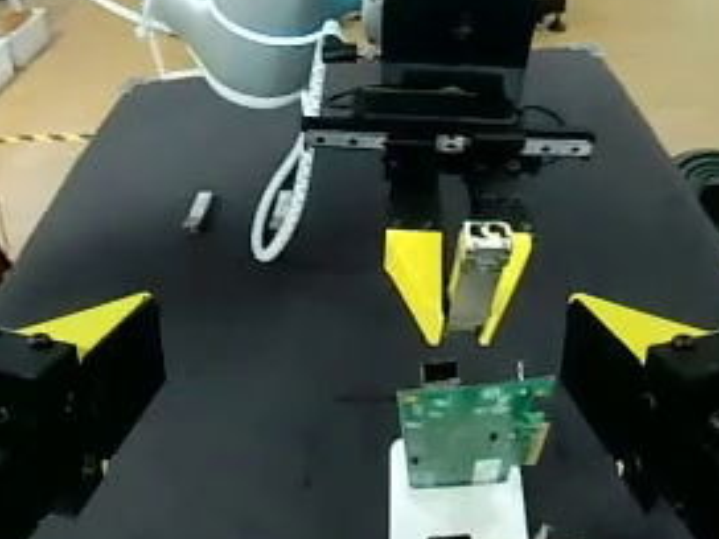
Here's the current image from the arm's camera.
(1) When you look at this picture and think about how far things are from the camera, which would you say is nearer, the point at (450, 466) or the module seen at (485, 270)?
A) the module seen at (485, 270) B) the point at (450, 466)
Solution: A
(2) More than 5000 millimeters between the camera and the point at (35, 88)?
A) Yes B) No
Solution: B
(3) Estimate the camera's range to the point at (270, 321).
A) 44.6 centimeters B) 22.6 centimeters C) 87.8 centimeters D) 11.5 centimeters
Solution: A
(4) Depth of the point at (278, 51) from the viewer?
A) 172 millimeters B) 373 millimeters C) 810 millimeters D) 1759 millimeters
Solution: B
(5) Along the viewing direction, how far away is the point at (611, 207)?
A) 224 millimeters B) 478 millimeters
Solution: B
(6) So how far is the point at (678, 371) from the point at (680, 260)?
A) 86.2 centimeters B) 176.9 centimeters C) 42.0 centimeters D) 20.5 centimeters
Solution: C
